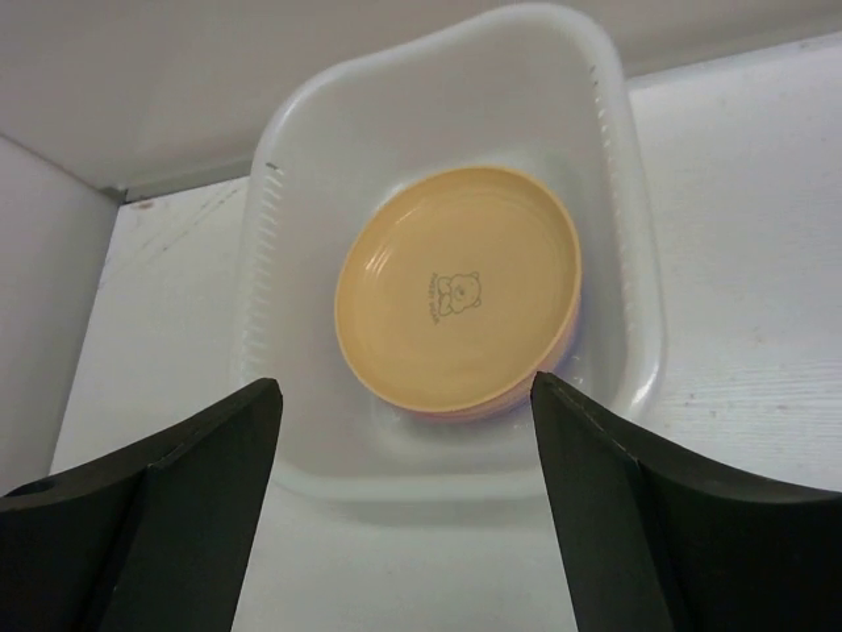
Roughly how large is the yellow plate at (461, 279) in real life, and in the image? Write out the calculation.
True size ≈ 20.0 cm
Edge pixels: (375, 391), (542, 185)
Size in pixels = sqrt((542 - 375)^2 + (391 - 185)^2) = 265 px
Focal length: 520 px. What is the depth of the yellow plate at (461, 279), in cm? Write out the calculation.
Distance from the camera = focal length * true size / size in pixels = 520 * 20.0 / 265 = 39.2 cm
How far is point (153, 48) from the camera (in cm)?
50.4
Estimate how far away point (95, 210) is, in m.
0.799
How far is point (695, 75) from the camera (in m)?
0.462
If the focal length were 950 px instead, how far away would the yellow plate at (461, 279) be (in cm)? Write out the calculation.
Distance from the camera = focal length * true size / size in pixels = 950 * 20.0 / 265 = 71.7 cm
